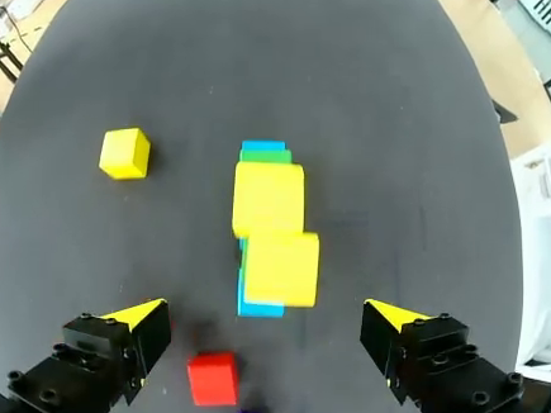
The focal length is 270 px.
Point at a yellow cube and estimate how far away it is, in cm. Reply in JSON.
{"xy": [280, 260], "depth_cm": 10.9}
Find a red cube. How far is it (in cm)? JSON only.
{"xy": [212, 371], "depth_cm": 14.6}
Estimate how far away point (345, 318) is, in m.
0.190
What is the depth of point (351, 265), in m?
0.199
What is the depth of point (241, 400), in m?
0.168
